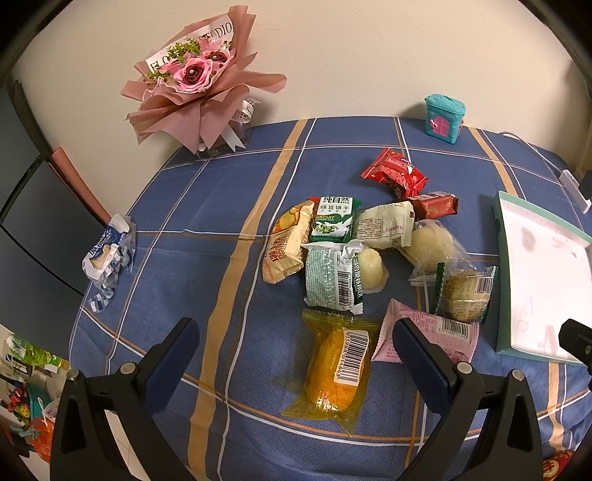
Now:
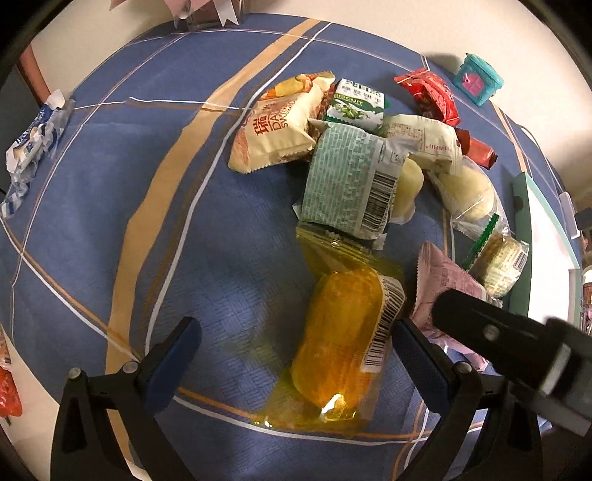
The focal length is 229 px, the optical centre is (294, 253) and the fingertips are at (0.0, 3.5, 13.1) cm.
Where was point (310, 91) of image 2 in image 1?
[298, 222]
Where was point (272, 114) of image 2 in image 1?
[278, 248]
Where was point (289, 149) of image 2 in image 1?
[291, 268]
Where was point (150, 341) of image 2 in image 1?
[228, 385]
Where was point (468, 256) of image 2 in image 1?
[433, 298]
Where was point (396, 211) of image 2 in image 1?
[369, 285]
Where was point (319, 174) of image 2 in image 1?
[311, 279]
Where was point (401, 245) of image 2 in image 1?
[380, 305]
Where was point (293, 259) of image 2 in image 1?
[307, 329]
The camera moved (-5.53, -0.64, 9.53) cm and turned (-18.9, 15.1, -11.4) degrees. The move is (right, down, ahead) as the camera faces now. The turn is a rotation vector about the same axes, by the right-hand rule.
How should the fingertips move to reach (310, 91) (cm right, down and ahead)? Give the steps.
Match in image 1: (298, 222)
Lens distortion: large, but it mostly cancels out here
Without the rotation = (298, 222) rotated by (18.9, -15.1, 11.4) degrees = (249, 131)
Shift in x = 249 - 310 = -61 px
Pixels from centre = 249 - 294 = -45 px
Depth = (focal length * move right - pixels from centre * move ahead) / shift = (229 * (-5.53) - (-45) * 9.53) / (-61) = (-1266.37 - (-428.85)) / (-61) = -837.52 / (-61) = 13.7 cm
Right of the camera ~ 1.2 cm
Down from the camera ~ -12.0 cm
From the fingertips = (right, down, depth) - fingertips = (1.2, -12.0, 13.7) - (0.0, 3.5, 13.1) = (1.2, -15.5, 0.6) cm
Between the fingers? no
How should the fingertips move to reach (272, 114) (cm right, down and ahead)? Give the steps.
Match in image 1: (278, 248)
Lens distortion: large, but it mostly cancels out here
Without the rotation = (278, 248) rotated by (18.9, -15.1, 11.4) degrees = (221, 156)
Shift in x = 221 - 272 = -51 px
Pixels from centre = 221 - 294 = -73 px
Depth = (focal length * move right - pixels from centre * move ahead) / shift = (229 * (-5.53) - (-73) * 9.53) / (-51) = (-1266.37 - (-695.69)) / (-51) = -570.68 / (-51) = 11.2 cm
Right of the camera ~ -1.3 cm
Down from the camera ~ -7.9 cm
From the fingertips = (right, down, depth) - fingertips = (-1.3, -7.9, 11.2) - (0.0, 3.5, 13.1) = (-1.3, -11.4, -1.9) cm
Between the fingers? no
